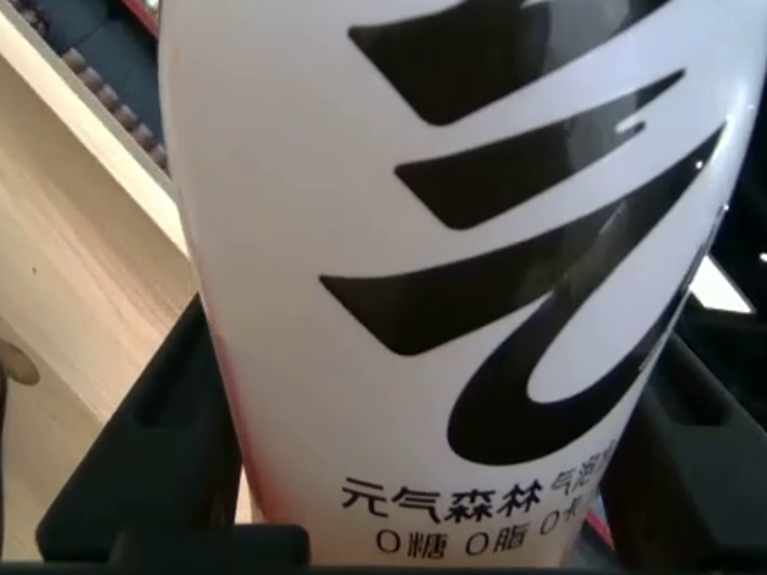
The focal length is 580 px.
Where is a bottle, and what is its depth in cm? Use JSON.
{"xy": [459, 126], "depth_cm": 5.0}
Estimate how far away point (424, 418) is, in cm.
6.5
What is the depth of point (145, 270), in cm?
45.7
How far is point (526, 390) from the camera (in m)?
0.064
